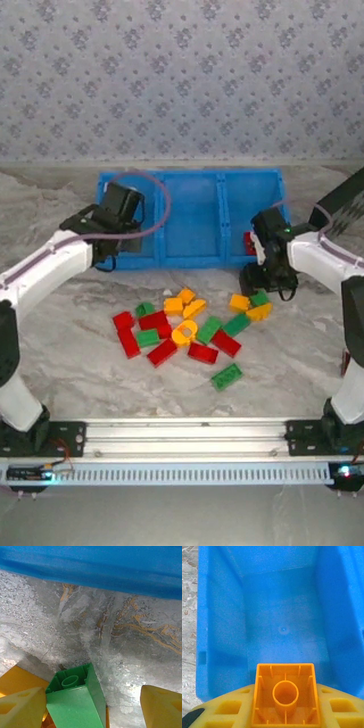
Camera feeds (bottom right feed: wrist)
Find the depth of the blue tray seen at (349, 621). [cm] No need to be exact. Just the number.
14
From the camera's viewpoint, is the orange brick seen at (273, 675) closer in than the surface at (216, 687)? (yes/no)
yes
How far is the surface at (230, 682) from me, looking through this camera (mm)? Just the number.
167
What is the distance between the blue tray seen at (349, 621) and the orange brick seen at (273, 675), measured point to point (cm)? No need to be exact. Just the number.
9
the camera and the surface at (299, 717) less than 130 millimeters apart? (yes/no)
yes
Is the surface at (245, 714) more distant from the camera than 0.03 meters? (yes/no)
yes
